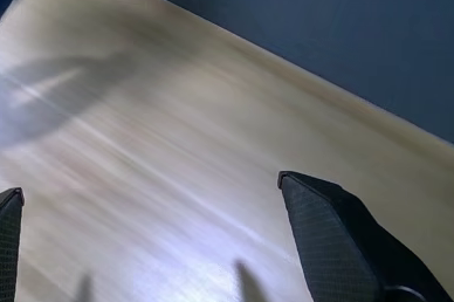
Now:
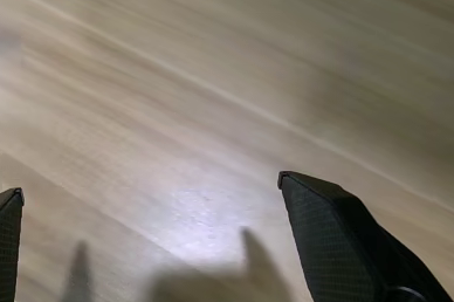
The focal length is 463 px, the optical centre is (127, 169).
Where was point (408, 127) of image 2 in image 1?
hidden
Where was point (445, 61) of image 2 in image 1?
out of view
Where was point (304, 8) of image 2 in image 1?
[322, 151]
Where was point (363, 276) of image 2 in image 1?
on the gripper
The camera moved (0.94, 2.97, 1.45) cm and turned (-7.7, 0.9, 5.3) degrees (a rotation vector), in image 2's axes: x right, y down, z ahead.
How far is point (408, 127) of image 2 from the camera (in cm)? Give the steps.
Match in image 1: hidden, so can't triangulate
Estimated depth ≈ 21.9 cm
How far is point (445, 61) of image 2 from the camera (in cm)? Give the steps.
Match in image 1: out of view, so can't triangulate
Estimated depth ≈ 22.4 cm
